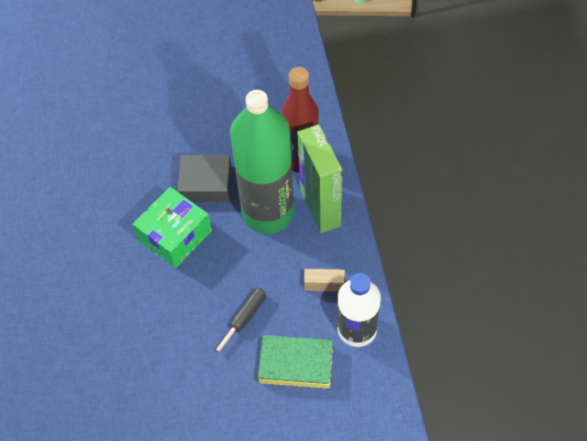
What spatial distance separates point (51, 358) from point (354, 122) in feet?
4.267

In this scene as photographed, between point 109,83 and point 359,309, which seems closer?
point 359,309

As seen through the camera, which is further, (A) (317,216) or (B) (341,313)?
(A) (317,216)

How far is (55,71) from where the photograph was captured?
1.825 metres

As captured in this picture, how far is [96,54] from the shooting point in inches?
72.50

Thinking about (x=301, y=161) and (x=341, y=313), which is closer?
(x=341, y=313)

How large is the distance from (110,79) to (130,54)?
66 mm

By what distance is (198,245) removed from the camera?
5.343ft

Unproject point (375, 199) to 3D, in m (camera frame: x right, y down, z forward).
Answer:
(0.209, -0.052, 2.495)

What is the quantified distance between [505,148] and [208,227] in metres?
1.184

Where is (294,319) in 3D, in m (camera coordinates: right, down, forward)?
(0.002, 0.156, 1.556)

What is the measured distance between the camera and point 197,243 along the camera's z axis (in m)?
1.625

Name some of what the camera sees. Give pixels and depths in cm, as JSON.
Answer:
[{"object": "box", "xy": [204, 178], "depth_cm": 165.3}, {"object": "block", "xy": [324, 279], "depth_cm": 155.5}]

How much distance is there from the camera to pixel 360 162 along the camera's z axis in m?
2.554

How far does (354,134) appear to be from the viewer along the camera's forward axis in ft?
8.524

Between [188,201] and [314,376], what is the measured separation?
35.6 cm

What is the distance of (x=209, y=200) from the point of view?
5.465 ft

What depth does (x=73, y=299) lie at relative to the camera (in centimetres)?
158.5
